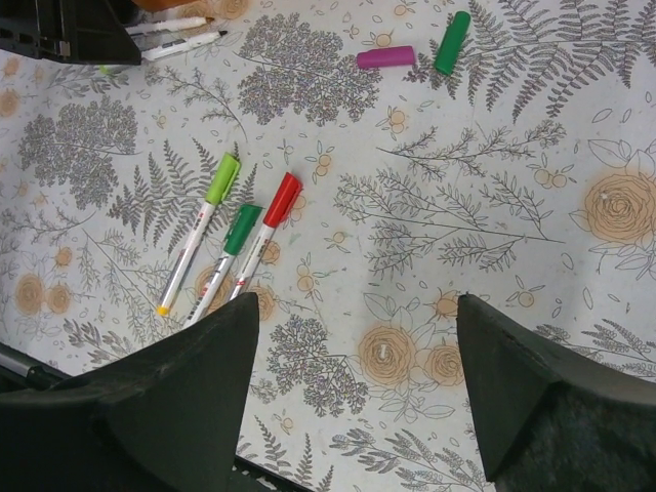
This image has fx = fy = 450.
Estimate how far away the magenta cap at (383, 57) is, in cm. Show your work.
True span ~ 4.2 cm
Opposite edges: (356, 59), (414, 55)
Apparent span = sqrt((414 - 356)**2 + (59 - 55)**2) = 58 px
Distance = focal length * true span / apparent span = 450 * 4.2 / 58 = 32.6 cm
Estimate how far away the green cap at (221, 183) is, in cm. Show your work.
True span ~ 3.9 cm
Opposite edges: (213, 203), (233, 158)
Apparent span = sqrt((233 - 213)**2 + (203 - 158)**2) = 49 px
Distance = focal length * true span / apparent span = 450 * 3.9 / 49 = 35.8 cm
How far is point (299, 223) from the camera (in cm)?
33.2
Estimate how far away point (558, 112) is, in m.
0.277
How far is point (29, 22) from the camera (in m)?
0.290
